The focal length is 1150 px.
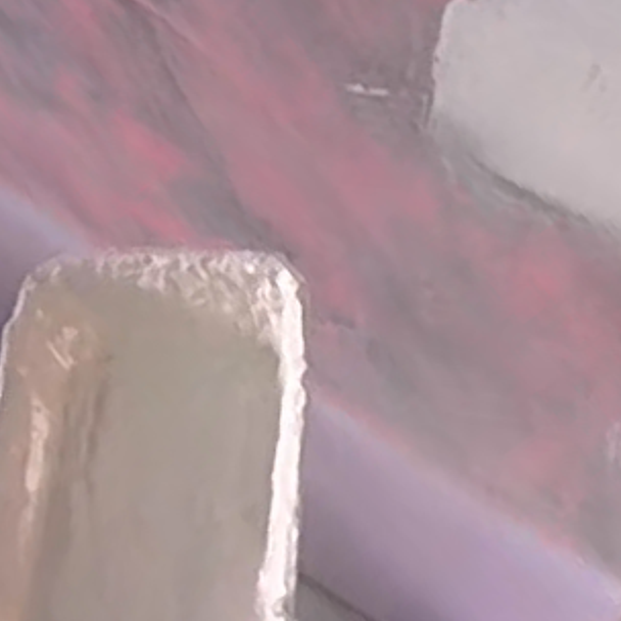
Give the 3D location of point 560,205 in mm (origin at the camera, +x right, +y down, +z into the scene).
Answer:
(109, -46, 505)

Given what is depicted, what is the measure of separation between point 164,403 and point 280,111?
0.545ft

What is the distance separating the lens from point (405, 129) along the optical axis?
1.730 ft

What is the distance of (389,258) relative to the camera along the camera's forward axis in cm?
65.1

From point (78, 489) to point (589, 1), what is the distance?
0.876 feet

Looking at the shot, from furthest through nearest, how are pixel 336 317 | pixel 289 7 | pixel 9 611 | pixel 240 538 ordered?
pixel 336 317 > pixel 289 7 > pixel 240 538 > pixel 9 611

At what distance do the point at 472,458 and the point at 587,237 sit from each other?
30.7 cm

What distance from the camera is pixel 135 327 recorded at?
0.502m

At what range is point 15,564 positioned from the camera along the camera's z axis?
42.5cm

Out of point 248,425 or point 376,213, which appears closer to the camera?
point 248,425

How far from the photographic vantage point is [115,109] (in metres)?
0.687

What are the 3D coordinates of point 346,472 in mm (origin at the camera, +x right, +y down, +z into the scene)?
(37, 168, 1188)

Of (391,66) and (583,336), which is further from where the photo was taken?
(583,336)

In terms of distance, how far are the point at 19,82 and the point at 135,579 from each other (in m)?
0.435

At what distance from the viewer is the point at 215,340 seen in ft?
1.635

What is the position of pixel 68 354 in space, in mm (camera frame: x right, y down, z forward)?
(-102, 18, 482)

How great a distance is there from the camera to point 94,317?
1.629 ft

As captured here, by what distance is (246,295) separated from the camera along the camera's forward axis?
478mm

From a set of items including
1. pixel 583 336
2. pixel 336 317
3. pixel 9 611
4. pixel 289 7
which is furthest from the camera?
pixel 336 317

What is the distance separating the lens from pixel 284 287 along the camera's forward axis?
460 mm

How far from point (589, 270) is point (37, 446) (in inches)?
10.28

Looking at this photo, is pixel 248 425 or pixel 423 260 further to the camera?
pixel 423 260

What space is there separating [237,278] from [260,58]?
130mm
